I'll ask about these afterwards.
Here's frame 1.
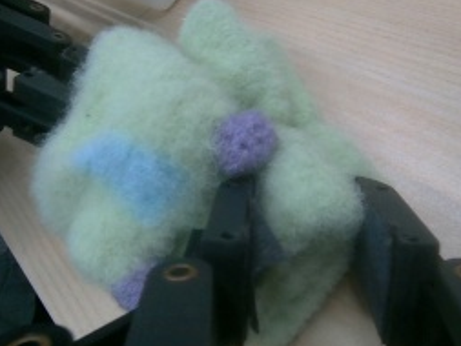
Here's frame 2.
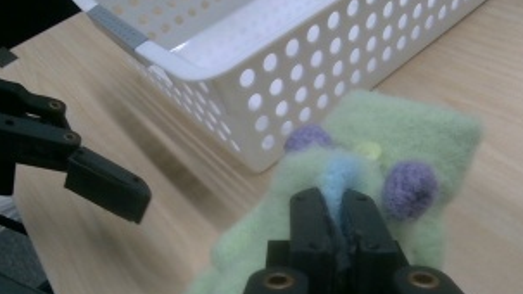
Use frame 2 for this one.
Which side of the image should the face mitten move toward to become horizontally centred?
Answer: left
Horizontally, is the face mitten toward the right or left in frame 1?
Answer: left
